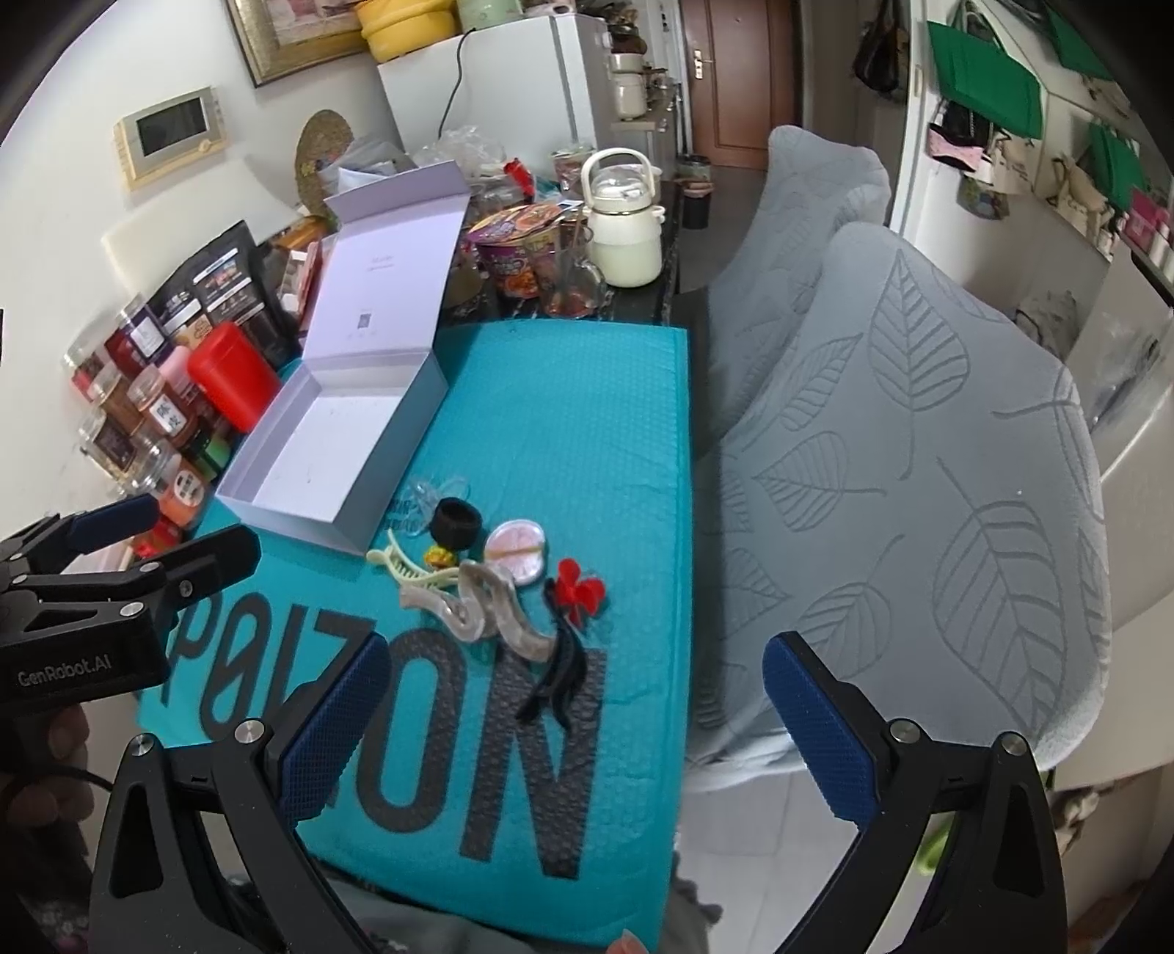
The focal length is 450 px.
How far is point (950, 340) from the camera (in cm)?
23.8
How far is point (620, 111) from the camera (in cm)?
118.2
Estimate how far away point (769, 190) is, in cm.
65.8
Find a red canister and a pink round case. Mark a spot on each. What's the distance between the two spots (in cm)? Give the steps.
Red canister: pixel (232, 373), depth ≈ 47.4 cm
Pink round case: pixel (516, 550), depth ≈ 36.1 cm
Difference across the image ≈ 48.0 cm
Depth difference = 47.4 − 36.1 = 11.3 cm
Distance = √(difference across the image² + depth difference²) = √(48.0² + 11.3²) = 49.3 cm
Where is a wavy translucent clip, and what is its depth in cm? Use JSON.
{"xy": [492, 610], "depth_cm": 31.9}
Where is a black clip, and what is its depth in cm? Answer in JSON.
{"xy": [562, 679], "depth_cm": 30.3}
